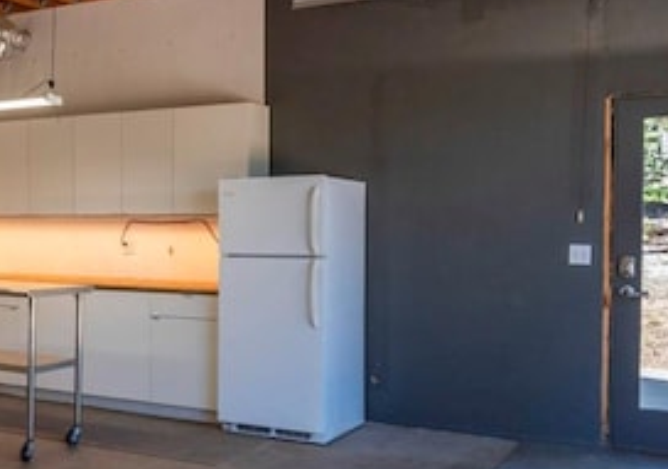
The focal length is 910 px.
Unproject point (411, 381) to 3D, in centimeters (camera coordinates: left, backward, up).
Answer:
(-48, -602, -95)

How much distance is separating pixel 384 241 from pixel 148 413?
2.01 metres

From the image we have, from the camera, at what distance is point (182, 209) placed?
6208mm

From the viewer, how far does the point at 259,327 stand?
220 inches

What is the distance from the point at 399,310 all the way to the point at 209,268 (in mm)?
1431

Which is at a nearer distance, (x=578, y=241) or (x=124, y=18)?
(x=578, y=241)

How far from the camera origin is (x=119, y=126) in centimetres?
640

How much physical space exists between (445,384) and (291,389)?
1.04m

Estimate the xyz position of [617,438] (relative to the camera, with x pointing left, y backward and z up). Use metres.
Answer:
(-1.61, -5.60, -1.19)

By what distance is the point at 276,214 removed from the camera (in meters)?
5.54

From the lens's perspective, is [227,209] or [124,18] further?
[124,18]

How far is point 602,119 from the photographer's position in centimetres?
563

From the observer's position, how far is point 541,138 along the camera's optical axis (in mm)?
5752

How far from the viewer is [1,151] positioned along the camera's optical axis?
6913mm

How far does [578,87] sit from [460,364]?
1.80 metres

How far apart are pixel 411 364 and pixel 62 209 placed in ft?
9.10

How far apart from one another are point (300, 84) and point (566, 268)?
210cm

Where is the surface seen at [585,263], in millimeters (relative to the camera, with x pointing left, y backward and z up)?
(-1430, -5646, -179)

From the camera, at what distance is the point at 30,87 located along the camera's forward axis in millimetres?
7194

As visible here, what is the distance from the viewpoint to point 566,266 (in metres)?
5.69
